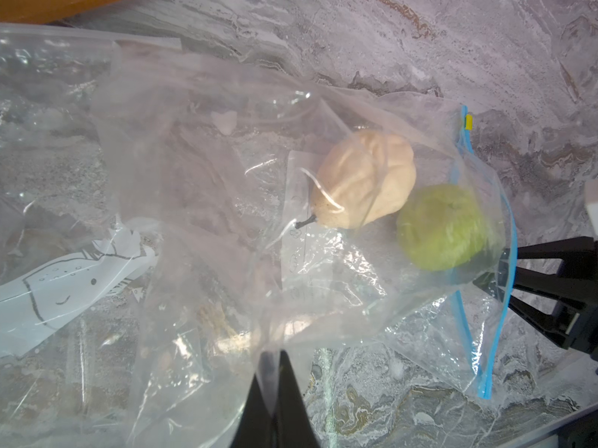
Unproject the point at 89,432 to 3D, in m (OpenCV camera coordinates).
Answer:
(-0.171, 0.159, 0.191)

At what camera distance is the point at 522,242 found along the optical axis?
325 mm

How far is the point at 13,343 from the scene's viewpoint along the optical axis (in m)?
0.167

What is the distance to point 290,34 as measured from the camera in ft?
0.715

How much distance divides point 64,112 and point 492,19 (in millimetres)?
414

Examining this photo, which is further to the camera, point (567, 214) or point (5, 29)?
point (567, 214)

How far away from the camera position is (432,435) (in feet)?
1.005

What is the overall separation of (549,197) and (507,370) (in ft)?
0.664

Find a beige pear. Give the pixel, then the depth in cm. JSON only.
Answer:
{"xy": [364, 178], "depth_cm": 19.5}

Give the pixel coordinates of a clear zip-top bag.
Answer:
(228,193)

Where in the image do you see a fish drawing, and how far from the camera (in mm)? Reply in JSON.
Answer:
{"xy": [46, 286], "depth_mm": 163}

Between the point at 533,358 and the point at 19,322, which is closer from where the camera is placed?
the point at 19,322

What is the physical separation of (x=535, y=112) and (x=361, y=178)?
269 millimetres

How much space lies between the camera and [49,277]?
0.540 feet

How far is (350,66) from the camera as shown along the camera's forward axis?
9.37 inches

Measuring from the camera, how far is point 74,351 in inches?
7.19

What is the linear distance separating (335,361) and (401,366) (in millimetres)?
80

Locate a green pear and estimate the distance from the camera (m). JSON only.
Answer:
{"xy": [438, 229], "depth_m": 0.216}

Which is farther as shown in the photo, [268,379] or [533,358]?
[533,358]

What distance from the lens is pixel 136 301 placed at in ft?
0.638

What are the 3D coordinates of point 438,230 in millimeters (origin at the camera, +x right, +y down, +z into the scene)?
(111, 5, 216)
